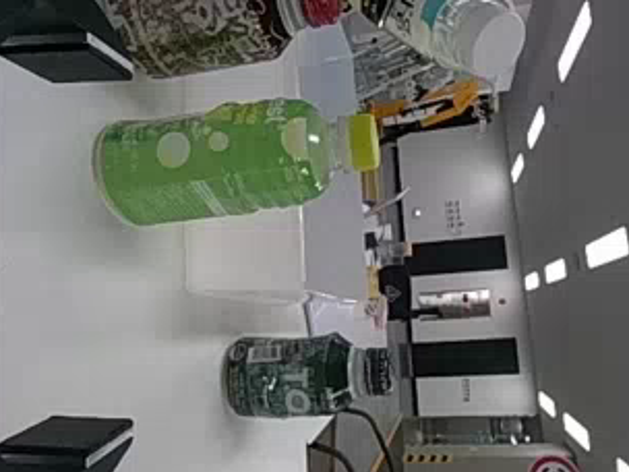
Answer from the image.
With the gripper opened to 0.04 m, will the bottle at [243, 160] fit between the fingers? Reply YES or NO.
NO.

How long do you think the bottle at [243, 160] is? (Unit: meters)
0.153

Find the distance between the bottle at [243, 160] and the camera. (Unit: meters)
0.229

